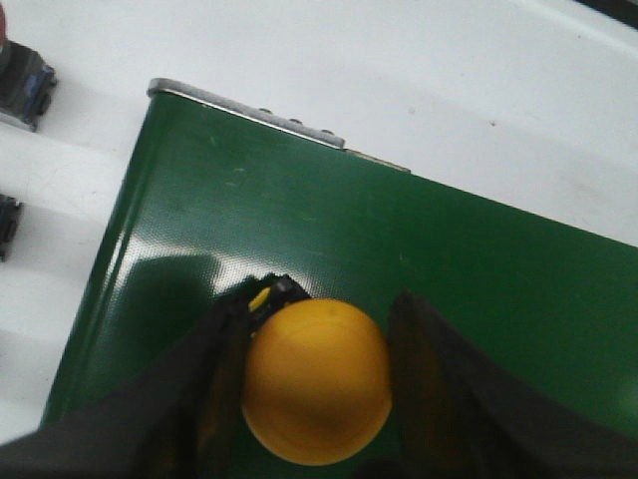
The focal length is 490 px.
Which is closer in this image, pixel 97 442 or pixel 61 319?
pixel 97 442

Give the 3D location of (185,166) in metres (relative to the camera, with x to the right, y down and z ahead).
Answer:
(-0.052, -0.020, 0.189)

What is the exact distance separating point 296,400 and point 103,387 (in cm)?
9.2

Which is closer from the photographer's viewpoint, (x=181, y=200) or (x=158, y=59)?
(x=181, y=200)

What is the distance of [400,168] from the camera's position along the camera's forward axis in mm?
213

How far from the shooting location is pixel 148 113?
7.64 inches

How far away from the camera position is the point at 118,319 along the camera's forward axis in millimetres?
177

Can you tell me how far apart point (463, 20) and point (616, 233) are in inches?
6.70

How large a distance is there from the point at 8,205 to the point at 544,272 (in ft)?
0.793

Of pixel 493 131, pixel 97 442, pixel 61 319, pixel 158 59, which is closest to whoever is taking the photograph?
pixel 97 442

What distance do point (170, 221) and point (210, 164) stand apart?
0.088ft

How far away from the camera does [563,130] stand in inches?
12.64

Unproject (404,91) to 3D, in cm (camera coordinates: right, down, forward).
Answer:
(5.1, -7.6, 29.5)

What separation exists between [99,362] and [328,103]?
0.587 feet

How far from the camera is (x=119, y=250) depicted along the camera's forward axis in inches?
7.13

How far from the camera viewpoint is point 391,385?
123 millimetres

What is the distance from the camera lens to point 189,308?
0.603ft

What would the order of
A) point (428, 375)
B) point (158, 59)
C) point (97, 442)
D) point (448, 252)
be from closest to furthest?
point (97, 442) → point (428, 375) → point (448, 252) → point (158, 59)

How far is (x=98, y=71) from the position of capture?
0.823ft

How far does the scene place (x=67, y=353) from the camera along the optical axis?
176mm

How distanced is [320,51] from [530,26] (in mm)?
147

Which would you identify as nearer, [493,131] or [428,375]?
[428,375]

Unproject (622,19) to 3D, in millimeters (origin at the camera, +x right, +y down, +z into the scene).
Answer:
(213, -139, 347)
